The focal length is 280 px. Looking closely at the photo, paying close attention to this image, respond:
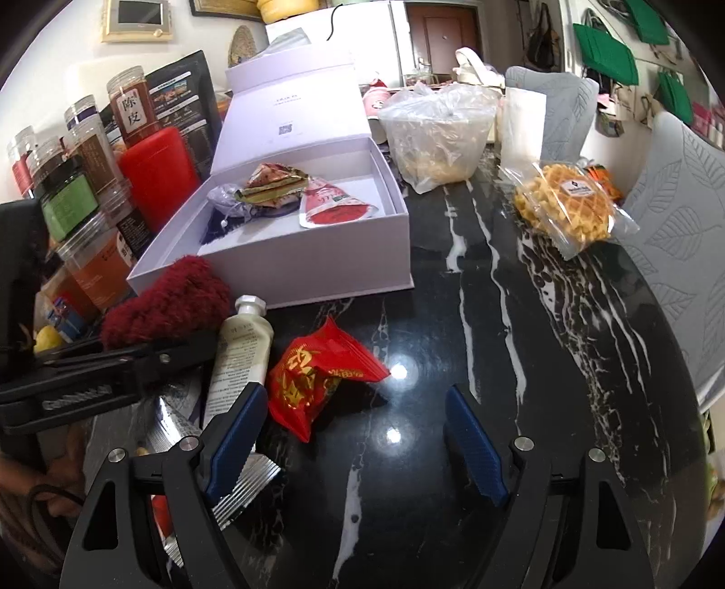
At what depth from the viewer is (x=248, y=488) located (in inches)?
3.95

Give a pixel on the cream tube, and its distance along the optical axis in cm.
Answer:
[240,354], 14.8 cm

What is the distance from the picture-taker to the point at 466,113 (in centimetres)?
23.4

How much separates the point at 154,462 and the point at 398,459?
106mm

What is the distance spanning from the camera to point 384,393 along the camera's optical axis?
0.480 ft

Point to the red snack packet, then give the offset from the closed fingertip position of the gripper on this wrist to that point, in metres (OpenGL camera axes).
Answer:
(317, 381), offset (-0.019, 0.003, 0.004)

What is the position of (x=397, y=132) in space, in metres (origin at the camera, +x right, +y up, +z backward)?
(0.046, 0.199, -0.266)

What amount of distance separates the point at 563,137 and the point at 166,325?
0.697 metres

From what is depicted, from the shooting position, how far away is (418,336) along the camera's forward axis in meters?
0.168

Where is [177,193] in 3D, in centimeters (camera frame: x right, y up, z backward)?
(-24.0, 15.6, -29.7)

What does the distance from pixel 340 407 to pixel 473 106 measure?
334mm

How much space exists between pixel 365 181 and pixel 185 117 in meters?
0.321

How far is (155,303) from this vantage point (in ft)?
0.397

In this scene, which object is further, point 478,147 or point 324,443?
point 478,147

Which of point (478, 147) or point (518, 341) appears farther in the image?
point (478, 147)

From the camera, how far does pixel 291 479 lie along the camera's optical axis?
0.393 feet

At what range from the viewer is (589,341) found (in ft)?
0.457

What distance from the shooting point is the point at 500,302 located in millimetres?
174

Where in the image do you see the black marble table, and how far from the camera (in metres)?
[499, 363], 0.145 metres

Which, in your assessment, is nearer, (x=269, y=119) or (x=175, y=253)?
(x=175, y=253)
